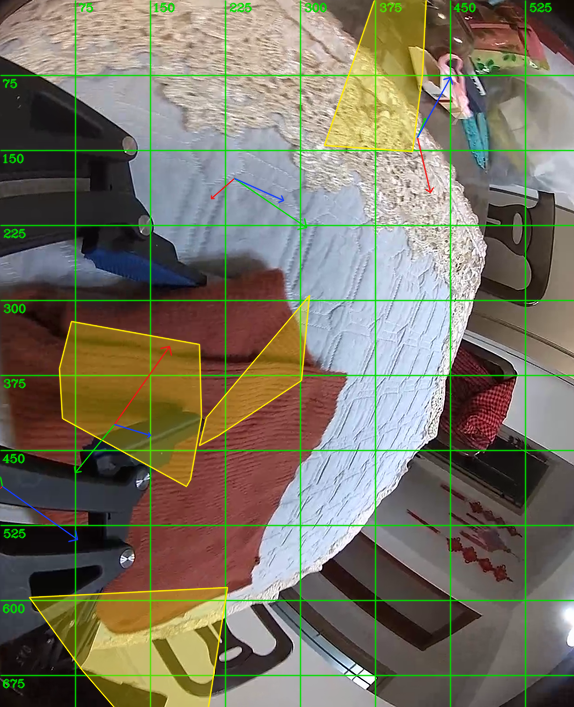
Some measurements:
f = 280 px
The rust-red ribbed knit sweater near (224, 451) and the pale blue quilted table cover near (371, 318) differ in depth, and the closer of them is the rust-red ribbed knit sweater.
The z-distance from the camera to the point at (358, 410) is 27.6 cm.
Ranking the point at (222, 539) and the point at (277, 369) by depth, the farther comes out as the point at (222, 539).
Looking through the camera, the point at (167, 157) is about 8.6 cm away.
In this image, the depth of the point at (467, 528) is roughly 198.2 cm.
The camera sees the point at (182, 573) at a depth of 17.4 cm.
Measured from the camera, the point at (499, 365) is 84.3 cm away.
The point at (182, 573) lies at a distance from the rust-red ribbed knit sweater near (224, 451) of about 14.6 cm.
